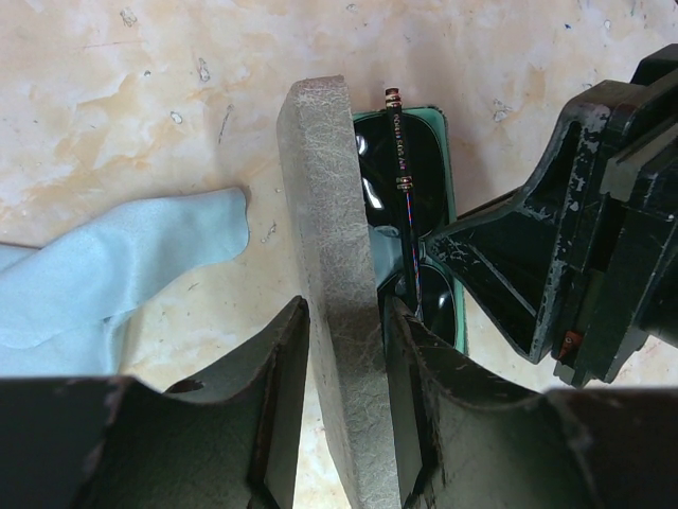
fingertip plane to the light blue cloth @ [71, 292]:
2.1 centimeters.
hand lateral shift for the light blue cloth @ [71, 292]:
Left: 12.2 centimeters.
